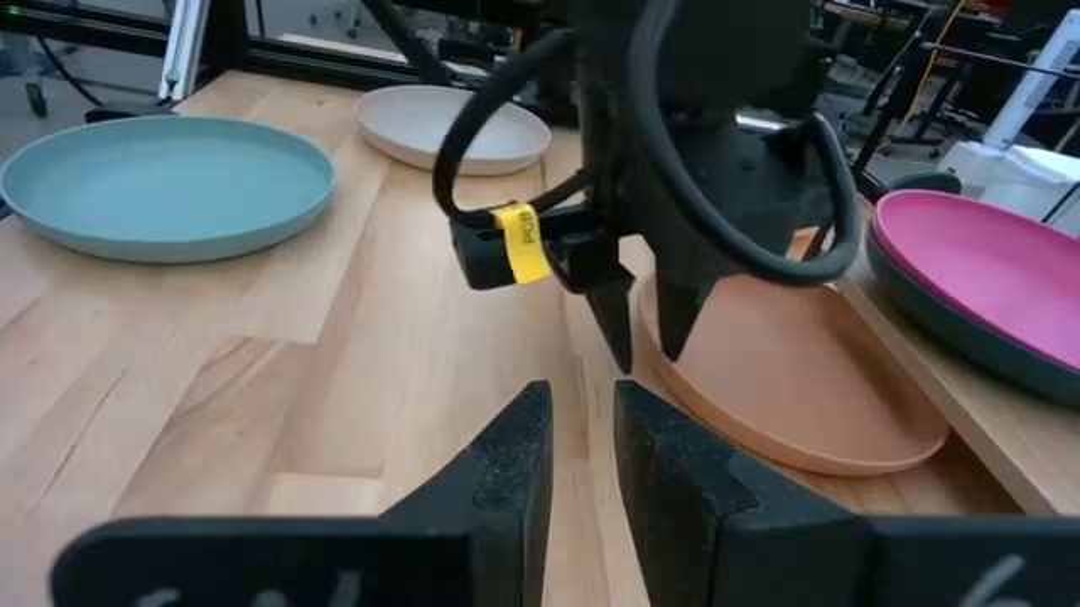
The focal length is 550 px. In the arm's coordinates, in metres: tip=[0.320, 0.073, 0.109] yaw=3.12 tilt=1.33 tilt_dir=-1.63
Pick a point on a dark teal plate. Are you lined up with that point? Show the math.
Dark teal plate: at (962, 329)
Spot straight below the gripper: below the image
Offset right in the image: about 0.220 m
Offset up in the image: about 0.145 m
Image right, in the arm's axes = (cos(yaw), sin(yaw)) = (cos(3.12), sin(3.12)) = (-1.000, 0.022)
Image up, in the arm's axes = (-sin(yaw), cos(yaw)) = (-0.022, -1.000)
Move = offset right * image right + offset up * image up = 0.220 * (-1.000, 0.022) + 0.145 * (-0.022, -1.000) = (-0.223, -0.140) m
Goal = tip + move = (0.320, 0.073) + (-0.223, -0.140) = (0.097, -0.067) m
Length of the move = sqrt((-0.223)^2 + (-0.140)^2) = 0.263 m
Lined up (within 0.02 m)? 0.263 >= 0.02, so no
